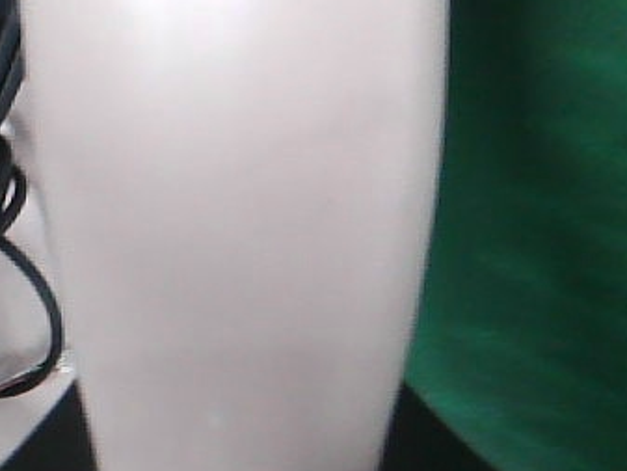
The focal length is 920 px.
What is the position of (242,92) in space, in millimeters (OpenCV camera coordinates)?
(-6, -12, 75)

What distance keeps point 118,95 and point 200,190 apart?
0.035 feet

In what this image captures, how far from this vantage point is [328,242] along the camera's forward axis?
0.263 ft

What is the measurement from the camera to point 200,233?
78 mm

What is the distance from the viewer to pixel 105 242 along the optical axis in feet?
0.265

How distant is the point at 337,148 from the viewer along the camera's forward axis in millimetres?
78

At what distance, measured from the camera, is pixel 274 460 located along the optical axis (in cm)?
8.9

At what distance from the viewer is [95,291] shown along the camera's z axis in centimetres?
8.2

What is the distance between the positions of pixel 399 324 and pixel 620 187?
19.9 centimetres

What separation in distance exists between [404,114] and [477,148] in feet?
0.637

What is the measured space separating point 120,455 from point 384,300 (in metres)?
0.030

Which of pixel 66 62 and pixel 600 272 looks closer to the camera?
pixel 66 62

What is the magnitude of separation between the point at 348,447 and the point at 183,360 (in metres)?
0.017

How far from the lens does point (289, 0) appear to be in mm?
73

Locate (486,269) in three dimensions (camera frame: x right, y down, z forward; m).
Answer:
(0.049, 0.009, 0.271)

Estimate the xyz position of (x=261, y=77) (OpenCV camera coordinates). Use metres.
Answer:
(-0.004, -0.013, 0.075)

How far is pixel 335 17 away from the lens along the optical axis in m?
0.075

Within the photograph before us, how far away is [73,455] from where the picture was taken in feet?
0.291

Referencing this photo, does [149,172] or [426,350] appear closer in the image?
[149,172]
